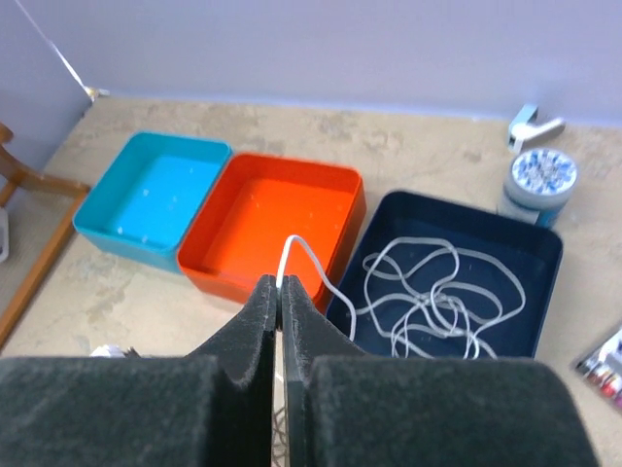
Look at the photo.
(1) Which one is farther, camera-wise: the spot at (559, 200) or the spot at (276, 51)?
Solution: The spot at (276, 51).
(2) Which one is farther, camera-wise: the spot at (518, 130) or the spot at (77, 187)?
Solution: The spot at (77, 187).
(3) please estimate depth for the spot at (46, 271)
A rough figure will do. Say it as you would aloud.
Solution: Fifty-nine centimetres.
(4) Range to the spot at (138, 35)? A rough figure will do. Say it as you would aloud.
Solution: Sixty-six centimetres.
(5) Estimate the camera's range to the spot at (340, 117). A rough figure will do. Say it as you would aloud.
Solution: Sixty-four centimetres.
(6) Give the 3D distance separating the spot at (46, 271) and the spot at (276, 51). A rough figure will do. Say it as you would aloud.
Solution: Forty-six centimetres.
